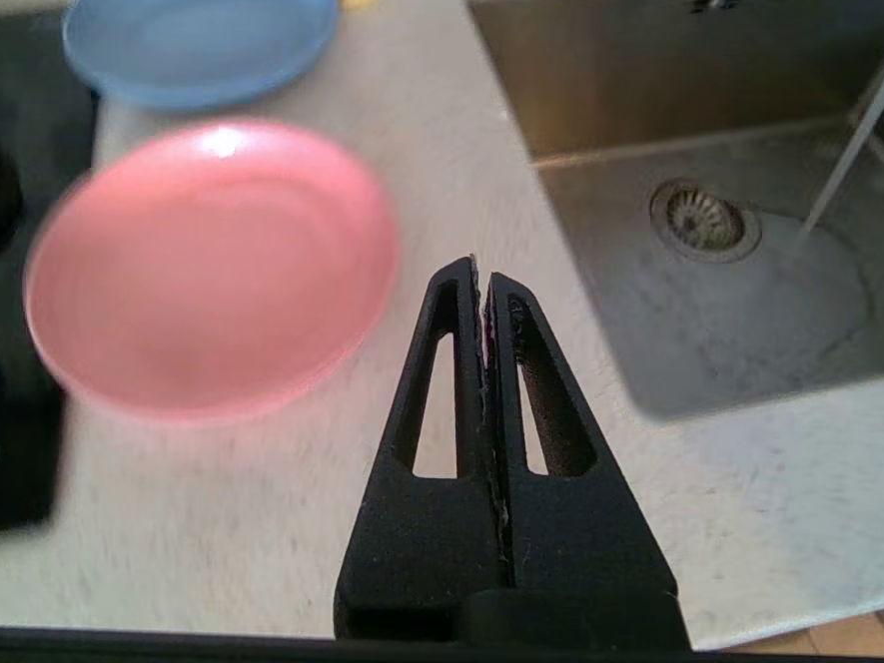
Would you mind estimating how wide the pink plate @ (211,264) is (centimeters)? Round it. Around 20 cm
Can you tell how far the sink @ (781,333) is from the camera (centimeters)? Round it. Around 62 cm
